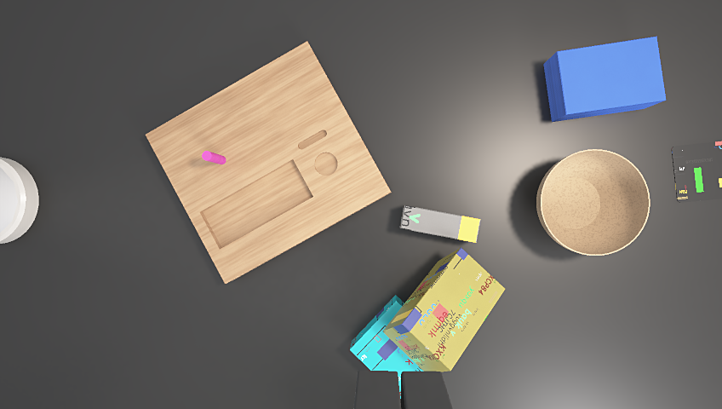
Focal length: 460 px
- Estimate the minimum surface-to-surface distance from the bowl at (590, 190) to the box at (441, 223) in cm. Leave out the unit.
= 5
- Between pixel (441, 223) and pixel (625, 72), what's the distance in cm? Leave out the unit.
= 21
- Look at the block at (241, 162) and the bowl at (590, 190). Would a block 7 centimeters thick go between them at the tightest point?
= yep
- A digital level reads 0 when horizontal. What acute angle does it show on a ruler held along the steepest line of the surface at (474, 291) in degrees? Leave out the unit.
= 30
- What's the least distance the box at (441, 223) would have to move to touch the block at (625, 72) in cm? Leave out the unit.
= 12
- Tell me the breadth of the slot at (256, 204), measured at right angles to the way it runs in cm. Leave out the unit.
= 4
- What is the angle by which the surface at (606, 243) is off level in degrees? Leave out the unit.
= 71
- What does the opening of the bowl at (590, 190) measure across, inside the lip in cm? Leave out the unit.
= 9
